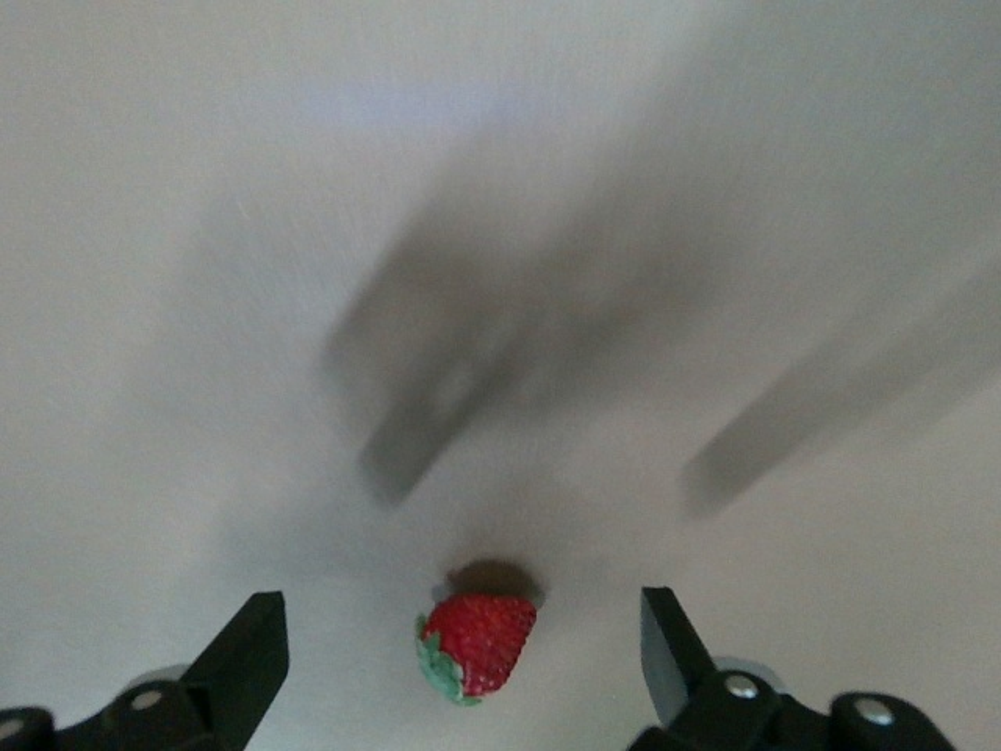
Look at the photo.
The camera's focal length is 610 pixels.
**Camera distance of the small red strawberry seen at (471, 640)?
A. 26.6 cm
B. 37.3 cm
C. 52.5 cm
D. 18.9 cm**
D

**The small red strawberry seen at (471, 640): how wide?
A. 0.9 cm
B. 6.4 cm
C. 1.8 cm
D. 3.4 cm**
D

